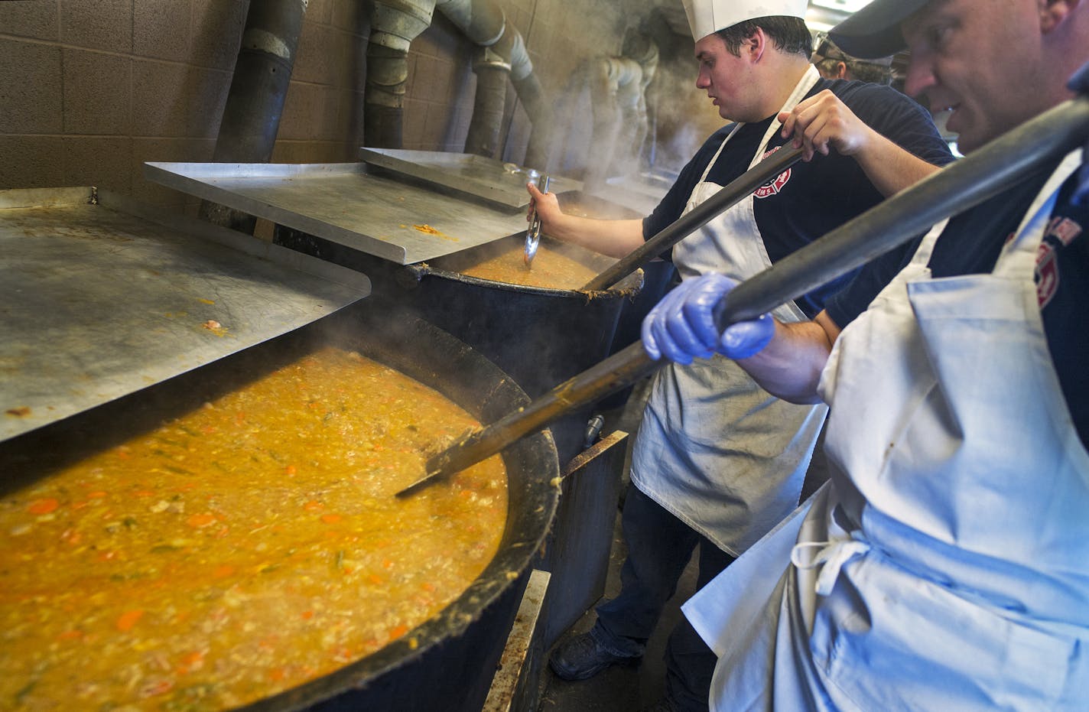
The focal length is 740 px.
The long metal stirring paddle at (x=698, y=218) and the dark work boot at (x=585, y=658) are 1.2m apart.
The distance between the lens and point (x=404, y=334) is 1.6m.
The Euclidean distance from the metal ladle at (x=534, y=231) to the blue rubber glove at (x=697, y=324) measures 1.2m.
The long metal stirring paddle at (x=698, y=218) sits 1.6m from the camera.
The z-distance from the camera to the dark work boot at (x=585, y=658) is 2.0m.
